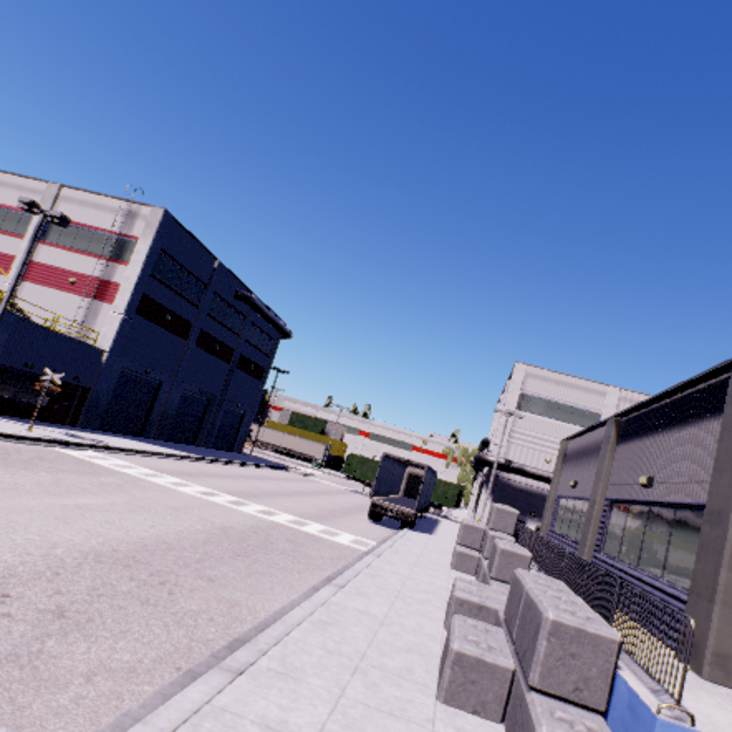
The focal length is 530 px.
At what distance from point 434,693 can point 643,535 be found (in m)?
6.63

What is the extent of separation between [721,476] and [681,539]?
2222mm

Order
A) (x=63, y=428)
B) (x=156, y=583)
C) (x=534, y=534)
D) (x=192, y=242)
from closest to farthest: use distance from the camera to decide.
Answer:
1. (x=156, y=583)
2. (x=534, y=534)
3. (x=63, y=428)
4. (x=192, y=242)

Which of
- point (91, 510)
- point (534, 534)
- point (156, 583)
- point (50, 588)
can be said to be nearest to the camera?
point (50, 588)

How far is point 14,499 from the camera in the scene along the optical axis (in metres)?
13.3

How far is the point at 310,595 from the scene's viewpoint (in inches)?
465

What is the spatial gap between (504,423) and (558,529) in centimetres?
2410

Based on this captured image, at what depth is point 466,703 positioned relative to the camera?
24.2 ft

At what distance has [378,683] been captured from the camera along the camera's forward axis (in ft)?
24.8

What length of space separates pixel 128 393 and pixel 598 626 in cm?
3690

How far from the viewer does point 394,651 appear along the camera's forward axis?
29.7ft

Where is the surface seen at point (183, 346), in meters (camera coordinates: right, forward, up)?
(-14.05, 42.19, 1.37)

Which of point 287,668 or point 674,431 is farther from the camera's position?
point 674,431

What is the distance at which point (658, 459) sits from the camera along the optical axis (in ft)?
38.3

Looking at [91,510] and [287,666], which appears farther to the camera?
[91,510]

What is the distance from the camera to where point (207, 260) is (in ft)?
139

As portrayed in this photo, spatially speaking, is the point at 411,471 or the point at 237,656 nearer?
the point at 237,656

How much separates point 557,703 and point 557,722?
27.0 inches

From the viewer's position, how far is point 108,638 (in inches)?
289

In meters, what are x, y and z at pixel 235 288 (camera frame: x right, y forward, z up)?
(-11.28, 47.75, 6.67)

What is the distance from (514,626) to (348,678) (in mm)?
2940

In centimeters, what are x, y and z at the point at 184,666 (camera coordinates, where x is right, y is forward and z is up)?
(-239, 710, -401)

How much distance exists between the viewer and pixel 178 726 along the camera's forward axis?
17.2 ft
